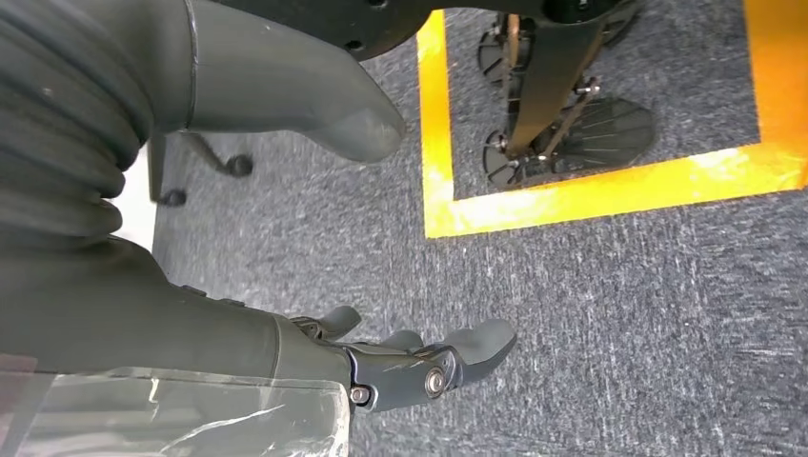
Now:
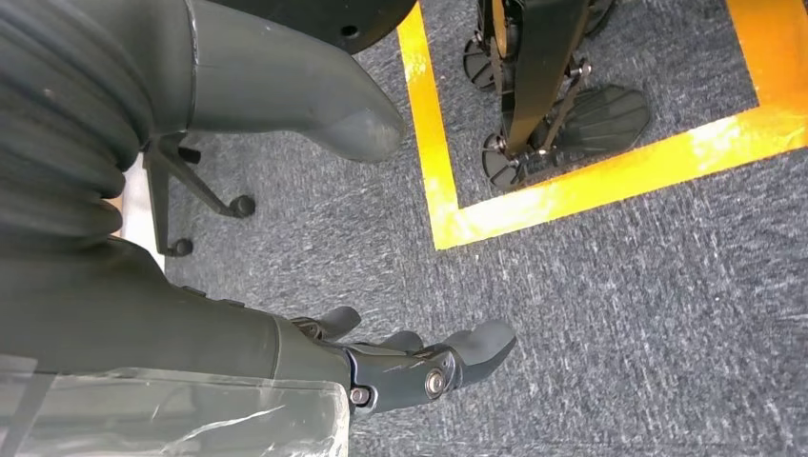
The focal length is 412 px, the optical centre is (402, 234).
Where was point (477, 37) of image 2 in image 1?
[495, 30]
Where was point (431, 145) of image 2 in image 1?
[434, 132]
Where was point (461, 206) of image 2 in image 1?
[456, 197]
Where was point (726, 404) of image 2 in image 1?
[677, 422]
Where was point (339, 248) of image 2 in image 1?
[331, 222]
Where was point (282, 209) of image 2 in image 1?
[279, 174]
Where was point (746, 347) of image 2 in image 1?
[705, 372]
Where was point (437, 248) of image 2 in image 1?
[427, 235]
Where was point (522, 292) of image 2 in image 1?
[503, 291]
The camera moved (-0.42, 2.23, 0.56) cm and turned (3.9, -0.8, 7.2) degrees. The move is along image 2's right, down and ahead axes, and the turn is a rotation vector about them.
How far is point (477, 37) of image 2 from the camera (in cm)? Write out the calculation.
Same point in image 1: (495, 30)
Lens distortion: small
With the camera's turn undone = (495, 30) rotated by (-3.9, 0.8, -7.2) degrees = (474, 53)
Parallax in y = 53 - 37 = 16 px
Pixels from centre = 53 - 234 = -181 px
Depth = (focal length · move down - pixels from centre · move ahead) / parallax = (412 · 2.23 - (-181) · 0.56) / 16 = (918.76 - (-101.36)) / 16 = 1020.12 / 16 = 63.8 cm
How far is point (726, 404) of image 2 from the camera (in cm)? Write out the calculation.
Same point in image 1: (677, 422)
Lens distortion: small
With the camera's turn undone = (677, 422) rotated by (-3.9, 0.8, -7.2) degrees = (718, 421)
Parallax in y = 421 - 404 = 17 px
Pixels from centre = 421 - 234 = 187 px
Depth = (focal length · move down - pixels from centre · move ahead) / parallax = (412 · 2.23 - 187 · 0.56) / 17 = (918.76 - 104.72) / 17 = 814.04 / 17 = 47.9 cm
